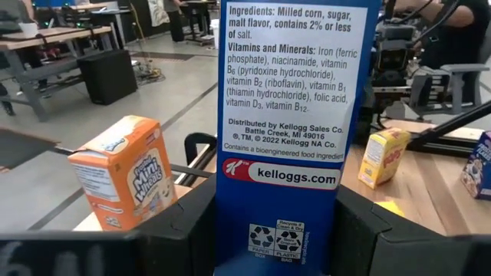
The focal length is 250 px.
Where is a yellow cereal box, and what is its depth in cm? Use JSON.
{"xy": [387, 142], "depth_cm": 48.0}
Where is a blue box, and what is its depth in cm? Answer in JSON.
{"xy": [295, 47], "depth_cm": 6.5}
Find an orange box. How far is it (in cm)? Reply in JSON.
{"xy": [120, 163], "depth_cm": 20.2}
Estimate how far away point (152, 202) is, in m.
0.252
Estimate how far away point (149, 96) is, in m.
3.442
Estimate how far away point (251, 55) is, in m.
0.067
